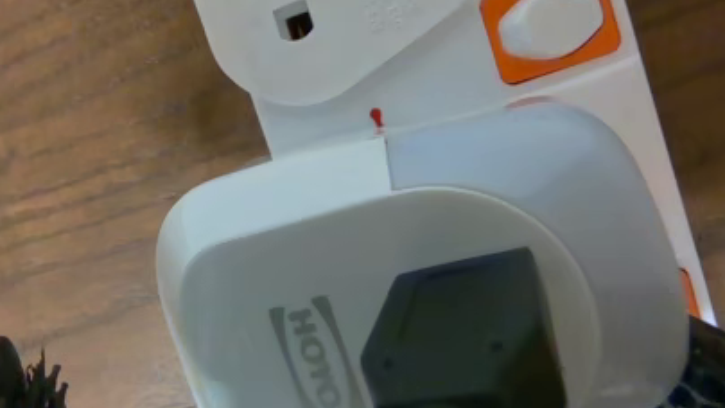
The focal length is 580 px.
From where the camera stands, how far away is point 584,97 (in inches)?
3.89

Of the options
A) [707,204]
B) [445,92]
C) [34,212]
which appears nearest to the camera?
[445,92]

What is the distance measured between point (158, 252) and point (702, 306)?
0.10 metres

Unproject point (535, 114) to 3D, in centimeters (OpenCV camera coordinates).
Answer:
(2.2, -1.2, 7.7)

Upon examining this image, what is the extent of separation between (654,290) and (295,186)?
0.04 meters

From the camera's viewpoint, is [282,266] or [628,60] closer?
[282,266]

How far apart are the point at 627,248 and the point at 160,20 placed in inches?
4.19

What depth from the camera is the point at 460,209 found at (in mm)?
69

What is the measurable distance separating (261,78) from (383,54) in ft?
0.07

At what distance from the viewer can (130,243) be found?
5.60 inches

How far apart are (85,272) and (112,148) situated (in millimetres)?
34

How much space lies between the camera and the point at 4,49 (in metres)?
0.13

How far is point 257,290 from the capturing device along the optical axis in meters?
0.08

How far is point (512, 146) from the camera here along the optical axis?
73mm

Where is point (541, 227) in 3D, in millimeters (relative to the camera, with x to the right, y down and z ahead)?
(20, 2, 69)

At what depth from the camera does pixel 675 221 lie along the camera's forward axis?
104 mm

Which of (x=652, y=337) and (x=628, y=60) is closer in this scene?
(x=652, y=337)

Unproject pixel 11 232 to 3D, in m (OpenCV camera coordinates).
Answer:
(-0.093, 0.008, 0.146)

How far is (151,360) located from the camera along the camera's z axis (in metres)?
0.15

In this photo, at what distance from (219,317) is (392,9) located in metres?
0.06

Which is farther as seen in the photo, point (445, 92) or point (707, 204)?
point (707, 204)

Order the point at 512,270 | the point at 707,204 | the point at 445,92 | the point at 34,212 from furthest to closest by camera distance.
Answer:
the point at 34,212, the point at 707,204, the point at 445,92, the point at 512,270

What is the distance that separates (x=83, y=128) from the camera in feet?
0.45
